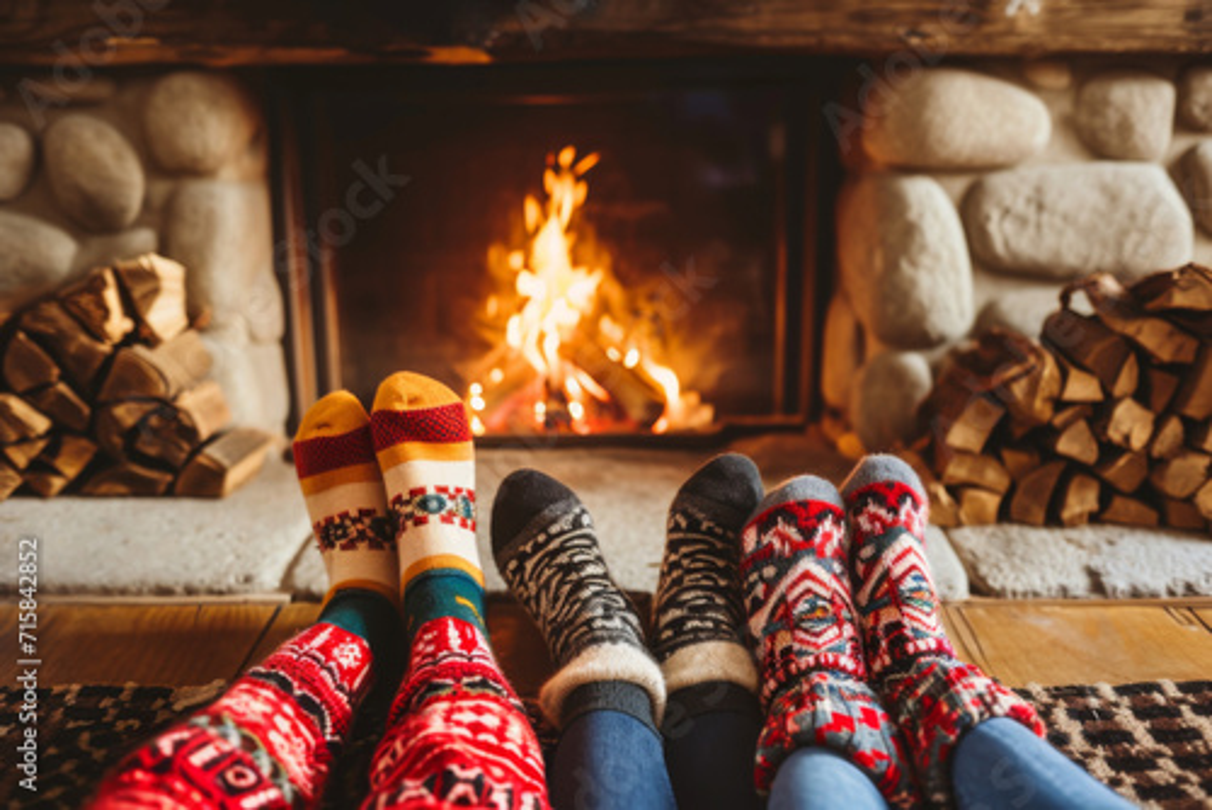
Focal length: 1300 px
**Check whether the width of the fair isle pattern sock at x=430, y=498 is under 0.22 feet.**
no

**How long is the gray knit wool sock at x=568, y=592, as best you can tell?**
roughly 1.0 feet

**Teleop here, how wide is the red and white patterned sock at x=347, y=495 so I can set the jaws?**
roughly 0.3 feet

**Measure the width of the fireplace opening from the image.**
roughly 2.5 feet

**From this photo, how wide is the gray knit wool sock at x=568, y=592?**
roughly 0.3 feet

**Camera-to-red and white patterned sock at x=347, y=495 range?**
roughly 4.6 feet

